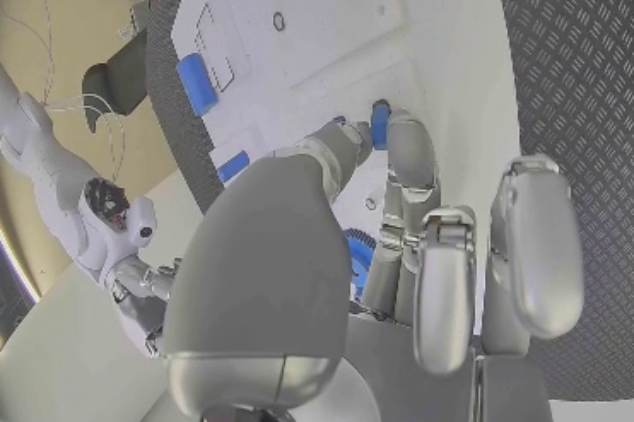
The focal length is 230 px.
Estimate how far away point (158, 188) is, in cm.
110.4
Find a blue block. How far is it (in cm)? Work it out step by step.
Pixel: (193, 74)
Endpoints: (186, 57), (207, 110)
Span in the image = √((207 - 186)² + (110 - 57)²) = 57 px
Real span ≈ 6.0 cm
Distance = focal length × real span / span in the image = 230 × 6.0 / 57 = 24.2 cm
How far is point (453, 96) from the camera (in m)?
0.120
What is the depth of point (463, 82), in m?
0.114
